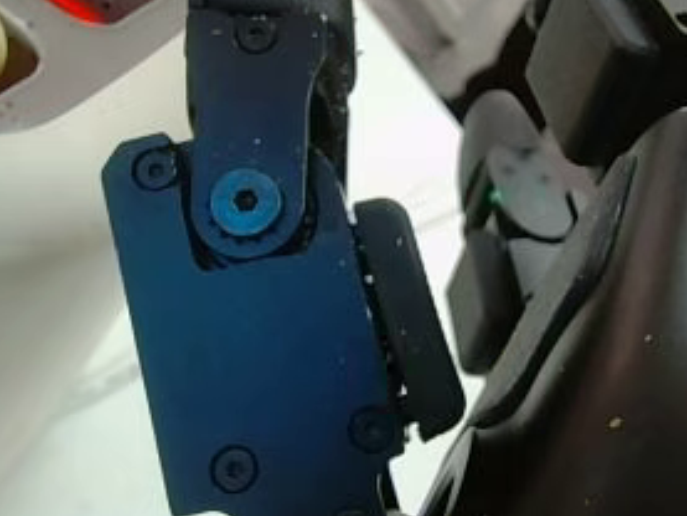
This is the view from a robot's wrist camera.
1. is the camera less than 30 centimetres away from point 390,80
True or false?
false
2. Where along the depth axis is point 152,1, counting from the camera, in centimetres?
15.3 centimetres
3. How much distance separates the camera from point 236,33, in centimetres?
7.8 centimetres
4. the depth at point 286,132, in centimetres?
7.5 centimetres
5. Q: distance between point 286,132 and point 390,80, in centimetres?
46.2 centimetres
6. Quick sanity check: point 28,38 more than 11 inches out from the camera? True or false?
false
